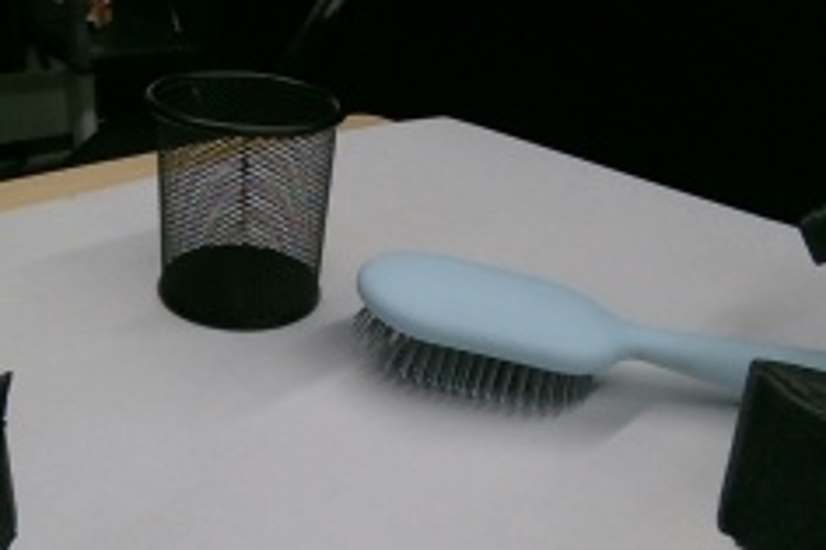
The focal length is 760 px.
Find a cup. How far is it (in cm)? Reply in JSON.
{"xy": [246, 194], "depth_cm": 32.5}
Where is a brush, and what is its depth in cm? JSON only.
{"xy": [484, 320], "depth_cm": 31.9}
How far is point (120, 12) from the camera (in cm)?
208.6
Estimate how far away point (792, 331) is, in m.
0.422
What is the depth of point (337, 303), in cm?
39.8
